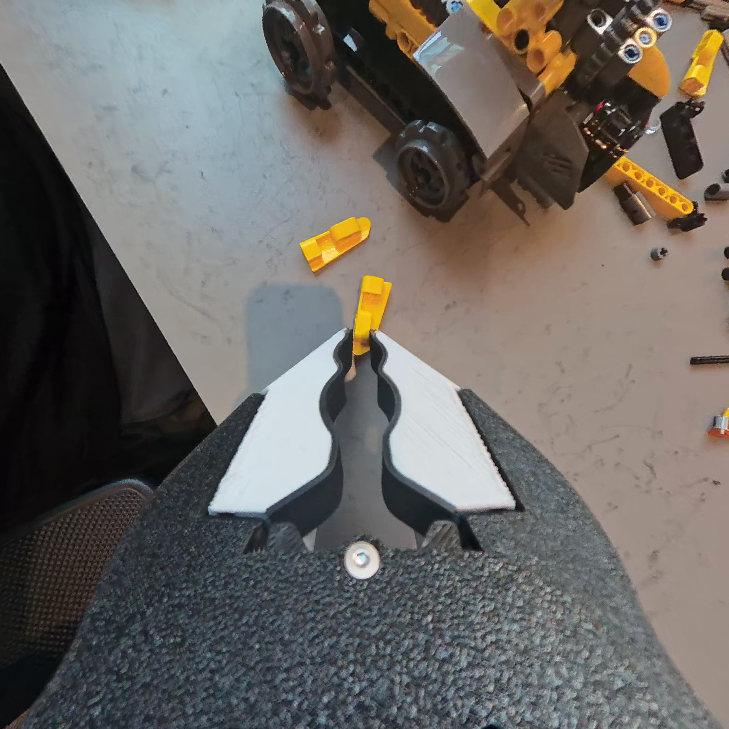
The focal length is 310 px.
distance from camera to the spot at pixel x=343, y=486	16 centimetres
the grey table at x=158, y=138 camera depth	15 centimetres
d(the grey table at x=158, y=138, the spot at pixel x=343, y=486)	20 centimetres
